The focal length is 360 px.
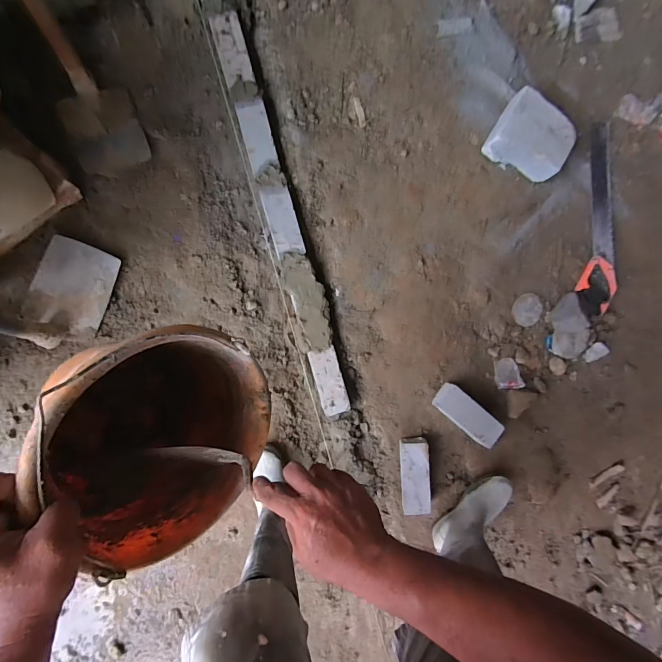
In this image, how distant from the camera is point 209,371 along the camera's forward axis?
48.0 cm

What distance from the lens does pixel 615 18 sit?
1.097 meters

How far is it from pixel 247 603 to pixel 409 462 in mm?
530

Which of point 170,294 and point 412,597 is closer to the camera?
point 412,597

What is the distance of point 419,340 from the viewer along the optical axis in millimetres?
1018

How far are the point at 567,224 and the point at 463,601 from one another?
3.684 ft

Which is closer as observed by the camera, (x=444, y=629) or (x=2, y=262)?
(x=444, y=629)

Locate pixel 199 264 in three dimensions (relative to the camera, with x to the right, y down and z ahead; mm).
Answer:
(-351, -175, 982)

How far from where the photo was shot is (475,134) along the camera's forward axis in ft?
3.315

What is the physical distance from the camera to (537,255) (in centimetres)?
105.2

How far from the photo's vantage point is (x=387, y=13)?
3.212ft

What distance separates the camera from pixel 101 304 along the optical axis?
0.922m

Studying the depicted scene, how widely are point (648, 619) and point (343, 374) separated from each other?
4.086ft

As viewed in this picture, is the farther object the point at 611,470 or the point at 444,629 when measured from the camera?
the point at 611,470

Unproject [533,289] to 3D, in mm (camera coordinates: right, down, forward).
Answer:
(601, -120, 1063)

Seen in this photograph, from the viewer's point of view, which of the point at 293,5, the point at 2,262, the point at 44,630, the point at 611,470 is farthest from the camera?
the point at 611,470

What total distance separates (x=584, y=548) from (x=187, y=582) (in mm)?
1187

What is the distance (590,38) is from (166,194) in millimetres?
1300

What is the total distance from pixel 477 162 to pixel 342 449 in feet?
2.915

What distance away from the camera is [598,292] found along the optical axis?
3.482ft

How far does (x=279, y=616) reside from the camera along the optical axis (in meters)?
0.562

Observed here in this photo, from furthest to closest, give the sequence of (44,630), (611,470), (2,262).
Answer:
(611,470) > (2,262) > (44,630)

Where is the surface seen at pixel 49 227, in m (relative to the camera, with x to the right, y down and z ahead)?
(-0.686, -0.250, 0.907)
